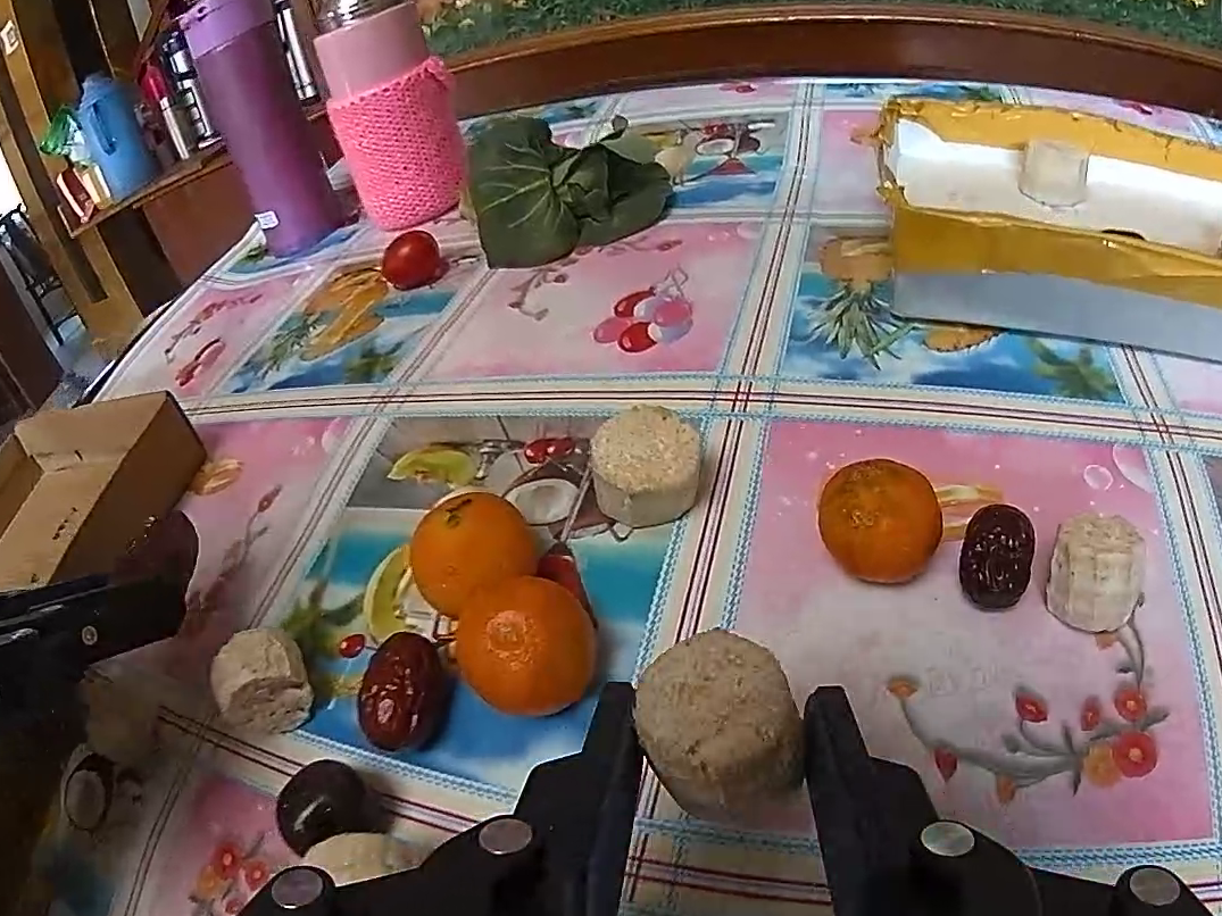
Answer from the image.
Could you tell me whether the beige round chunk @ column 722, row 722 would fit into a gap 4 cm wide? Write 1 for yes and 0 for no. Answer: 1
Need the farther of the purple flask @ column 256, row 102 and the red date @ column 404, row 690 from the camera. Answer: The purple flask
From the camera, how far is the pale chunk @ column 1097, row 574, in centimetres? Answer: 14.8 cm
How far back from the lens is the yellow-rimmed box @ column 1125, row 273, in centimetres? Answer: 20.1 cm
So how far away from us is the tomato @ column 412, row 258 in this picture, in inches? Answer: 12.5 in
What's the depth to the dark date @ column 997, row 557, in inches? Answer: 6.4 in
